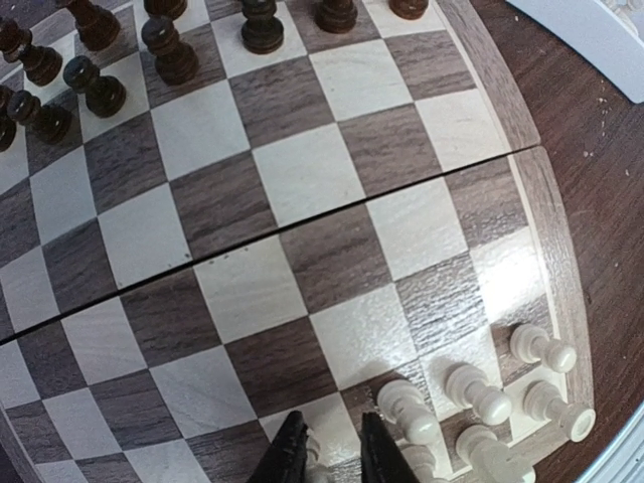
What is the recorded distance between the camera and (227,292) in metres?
0.11

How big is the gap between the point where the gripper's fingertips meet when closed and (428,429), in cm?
2.8

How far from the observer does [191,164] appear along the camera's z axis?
0.11 metres

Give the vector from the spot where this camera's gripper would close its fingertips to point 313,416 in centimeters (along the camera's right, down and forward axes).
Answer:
(-0.8, 0.5, 1.7)

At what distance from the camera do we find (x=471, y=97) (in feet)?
0.39

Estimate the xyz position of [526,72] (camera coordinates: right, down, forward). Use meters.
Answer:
(0.108, -0.099, 0.149)

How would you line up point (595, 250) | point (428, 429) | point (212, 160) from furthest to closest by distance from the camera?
point (595, 250), point (212, 160), point (428, 429)

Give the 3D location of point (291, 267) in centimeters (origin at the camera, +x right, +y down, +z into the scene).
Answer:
(-1.3, 0.5, 10.9)

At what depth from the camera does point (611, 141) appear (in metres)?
0.16

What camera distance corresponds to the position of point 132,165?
104 mm

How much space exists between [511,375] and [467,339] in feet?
0.10

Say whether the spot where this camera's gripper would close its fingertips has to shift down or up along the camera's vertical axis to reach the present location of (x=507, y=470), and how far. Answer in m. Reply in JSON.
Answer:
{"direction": "down", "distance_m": 0.021}

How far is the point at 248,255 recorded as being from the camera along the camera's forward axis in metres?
0.11

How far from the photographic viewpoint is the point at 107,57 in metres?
0.10

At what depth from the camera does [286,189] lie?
0.11m

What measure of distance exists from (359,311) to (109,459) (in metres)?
0.12

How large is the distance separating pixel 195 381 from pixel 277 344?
3.3 centimetres

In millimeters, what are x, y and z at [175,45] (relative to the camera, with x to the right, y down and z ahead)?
(-50, -66, 88)

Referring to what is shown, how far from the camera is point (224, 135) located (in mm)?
107

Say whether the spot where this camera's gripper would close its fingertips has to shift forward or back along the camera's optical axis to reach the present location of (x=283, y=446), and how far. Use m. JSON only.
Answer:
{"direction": "back", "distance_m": 0.021}

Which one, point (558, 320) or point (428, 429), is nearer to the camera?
point (428, 429)

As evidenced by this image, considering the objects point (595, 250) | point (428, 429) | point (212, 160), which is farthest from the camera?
point (595, 250)

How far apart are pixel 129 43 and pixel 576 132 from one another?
0.23 meters

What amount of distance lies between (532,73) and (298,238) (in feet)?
0.53

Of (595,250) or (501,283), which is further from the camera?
(595,250)

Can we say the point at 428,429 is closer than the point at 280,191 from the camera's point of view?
Yes

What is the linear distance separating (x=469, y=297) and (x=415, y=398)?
0.04 meters
